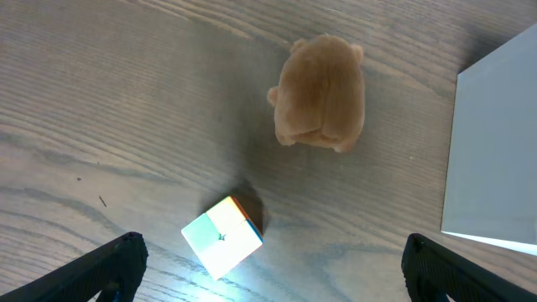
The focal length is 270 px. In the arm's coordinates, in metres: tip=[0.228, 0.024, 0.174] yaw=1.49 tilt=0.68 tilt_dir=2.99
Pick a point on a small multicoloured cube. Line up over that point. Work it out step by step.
Small multicoloured cube: at (222, 235)
Spot straight below the gripper: (259, 224)
Gap right in the image ≈ -0.031 m
Gap up in the image ≈ -0.006 m
Image right, in the arm's axes = (cos(yaw), sin(yaw)) = (cos(1.49), sin(1.49)) = (0.081, 0.997)
Image up, in the arm's axes = (-sin(yaw), cos(yaw)) = (-0.997, 0.081)
Move = gap right * image right + gap up * image up = -0.031 * (0.081, 0.997) + (-0.006) * (-0.997, 0.081) = (0.003, -0.031) m
New position = tip + move = (0.228, 0.024) + (0.003, -0.031) = (0.231, -0.007) m
Distance to move = sqrt(0.003^2 + (-0.031)^2) = 0.031 m
Lined up already (within 0.02 m)? 0.031 >= 0.02, so no
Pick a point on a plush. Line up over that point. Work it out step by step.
Plush: at (315, 97)
Spot straight below the gripper: (259, 224)
Gap right in the image ≈ 0.044 m
Gap up in the image ≈ 0.106 m
Image right, in the arm's axes = (cos(yaw), sin(yaw)) = (cos(1.49), sin(1.49)) = (0.081, 0.997)
Image up, in the arm's axes = (-sin(yaw), cos(yaw)) = (-0.997, 0.081)
Move = gap right * image right + gap up * image up = 0.044 * (0.081, 0.997) + 0.106 * (-0.997, 0.081) = (-0.102, 0.052) m
New position = tip + move = (0.228, 0.024) + (-0.102, 0.052) = (0.126, 0.076) m
Distance to move = sqrt((-0.102)^2 + 0.052^2) = 0.114 m
Lined up already (within 0.02 m)? 0.114 >= 0.02, so no
